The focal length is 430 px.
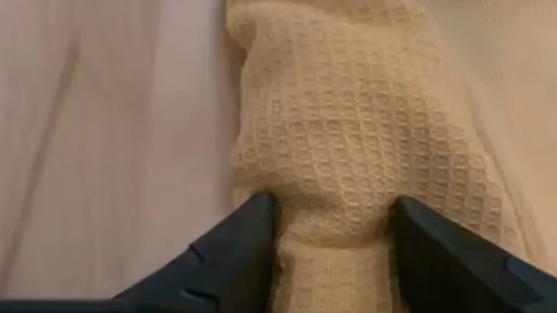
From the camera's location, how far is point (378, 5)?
12.8 centimetres

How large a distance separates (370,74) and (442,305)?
62mm

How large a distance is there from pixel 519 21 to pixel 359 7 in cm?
9.8

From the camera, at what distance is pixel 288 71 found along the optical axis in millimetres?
119

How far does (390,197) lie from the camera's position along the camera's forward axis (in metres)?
0.11

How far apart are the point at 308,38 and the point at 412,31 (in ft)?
0.11

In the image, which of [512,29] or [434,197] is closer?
[434,197]

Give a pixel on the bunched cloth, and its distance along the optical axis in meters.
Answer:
(331, 184), 0.104 meters

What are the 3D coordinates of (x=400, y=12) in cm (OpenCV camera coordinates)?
(3.7, -4.4, 12.7)

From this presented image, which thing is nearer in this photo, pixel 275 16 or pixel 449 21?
pixel 275 16

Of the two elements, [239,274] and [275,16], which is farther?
[275,16]

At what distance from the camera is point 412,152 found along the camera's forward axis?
4.32 inches

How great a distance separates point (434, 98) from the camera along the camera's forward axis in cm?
11.4

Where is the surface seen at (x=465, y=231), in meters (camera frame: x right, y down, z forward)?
(0.037, 0.015, 0.083)

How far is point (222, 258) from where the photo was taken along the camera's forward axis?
0.234 feet

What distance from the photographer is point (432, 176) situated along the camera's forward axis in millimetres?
109

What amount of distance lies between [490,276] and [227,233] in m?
0.04

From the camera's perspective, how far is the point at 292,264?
3.90 inches
